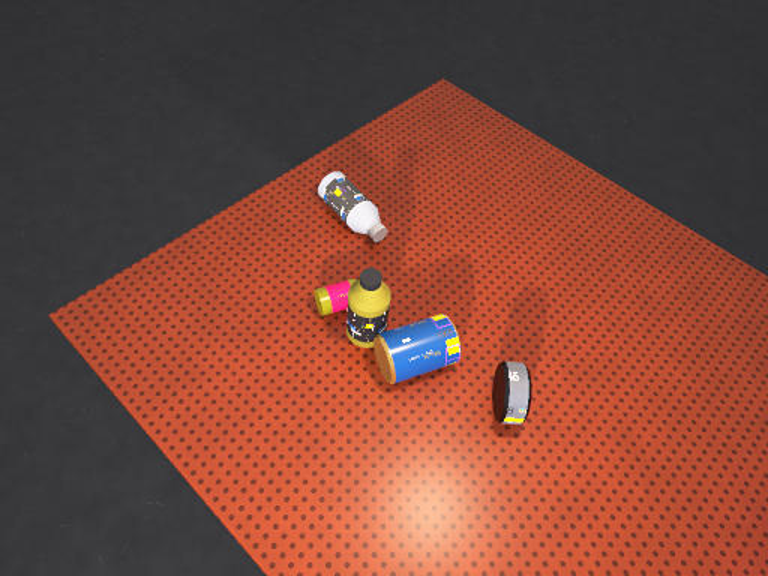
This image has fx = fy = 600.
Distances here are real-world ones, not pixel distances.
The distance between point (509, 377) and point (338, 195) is 430 millimeters.
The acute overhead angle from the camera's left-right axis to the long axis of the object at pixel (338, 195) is 52°.
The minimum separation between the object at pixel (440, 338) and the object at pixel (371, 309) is 7 millimeters.
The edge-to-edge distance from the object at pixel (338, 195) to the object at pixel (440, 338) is 184 millimeters.
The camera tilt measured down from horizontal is 54°.
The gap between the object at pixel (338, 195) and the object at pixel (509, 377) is 299 millimeters.
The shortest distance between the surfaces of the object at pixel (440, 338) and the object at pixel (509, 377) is 52 millimeters.
